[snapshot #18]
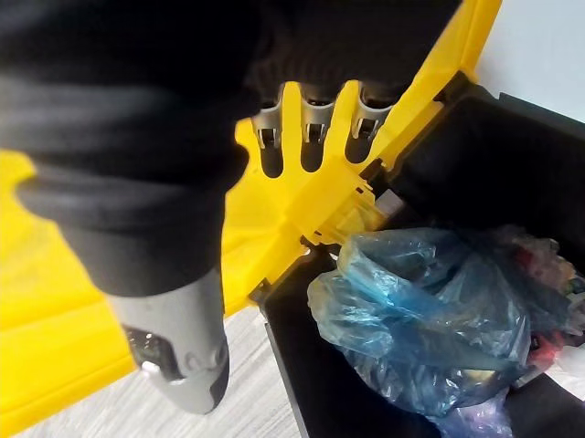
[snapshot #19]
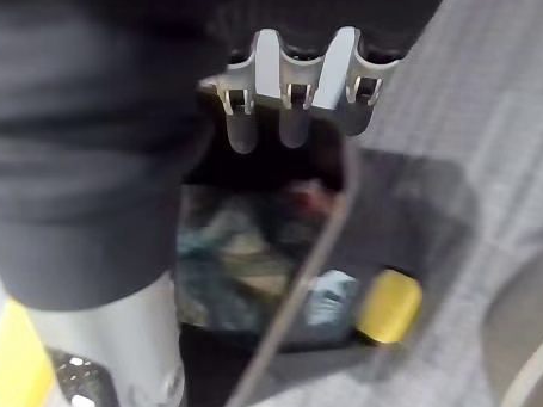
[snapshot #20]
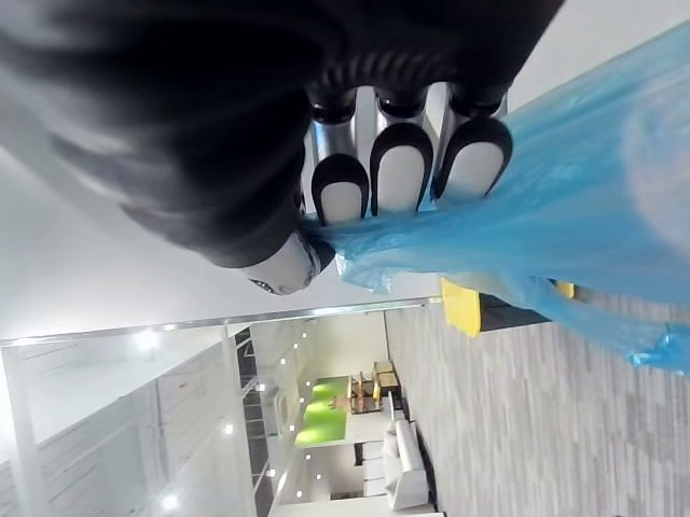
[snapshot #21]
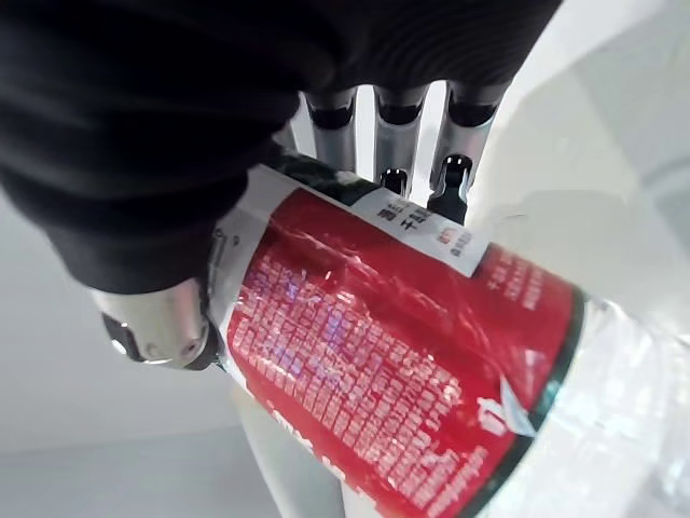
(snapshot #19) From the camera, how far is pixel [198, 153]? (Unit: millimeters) 62 mm
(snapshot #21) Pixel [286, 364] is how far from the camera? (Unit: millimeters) 83 mm
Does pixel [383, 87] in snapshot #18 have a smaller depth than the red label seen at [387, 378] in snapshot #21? no
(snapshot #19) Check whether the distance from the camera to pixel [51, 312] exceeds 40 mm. yes
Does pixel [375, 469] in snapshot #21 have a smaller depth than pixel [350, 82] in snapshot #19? yes
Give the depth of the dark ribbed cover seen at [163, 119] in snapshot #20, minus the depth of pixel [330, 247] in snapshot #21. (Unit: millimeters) -28 mm
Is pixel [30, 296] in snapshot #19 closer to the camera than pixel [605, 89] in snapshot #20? yes
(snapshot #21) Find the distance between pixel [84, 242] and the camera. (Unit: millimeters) 58 mm
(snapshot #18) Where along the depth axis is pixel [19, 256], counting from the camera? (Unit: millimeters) 159 mm
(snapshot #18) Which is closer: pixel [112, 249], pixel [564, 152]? pixel [112, 249]
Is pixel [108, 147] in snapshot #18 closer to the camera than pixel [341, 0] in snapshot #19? yes
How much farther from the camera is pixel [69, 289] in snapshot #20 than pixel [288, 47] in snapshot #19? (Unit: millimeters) 913 mm
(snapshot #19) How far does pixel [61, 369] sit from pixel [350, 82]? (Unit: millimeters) 136 mm
